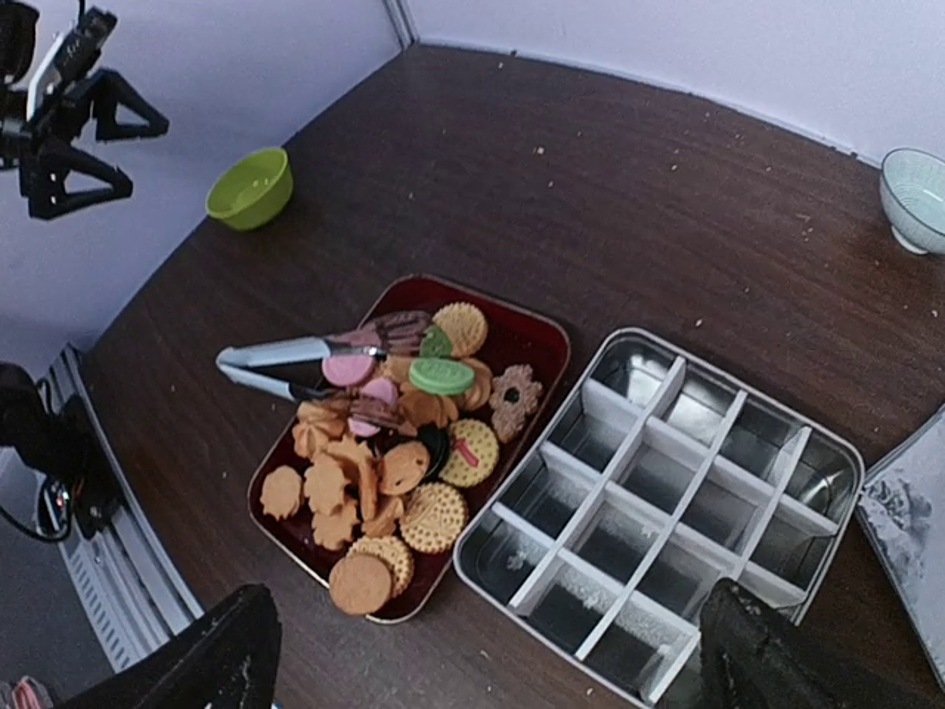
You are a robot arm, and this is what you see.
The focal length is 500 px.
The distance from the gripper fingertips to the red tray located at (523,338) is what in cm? 29.4 cm
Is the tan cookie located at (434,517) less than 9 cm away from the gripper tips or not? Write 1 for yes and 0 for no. 0
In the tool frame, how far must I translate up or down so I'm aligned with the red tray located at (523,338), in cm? 5.6 cm down
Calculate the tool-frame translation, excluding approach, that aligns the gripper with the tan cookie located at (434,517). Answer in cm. 3.1 cm to the left, then 13.7 cm down
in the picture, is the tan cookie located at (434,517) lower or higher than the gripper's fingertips higher
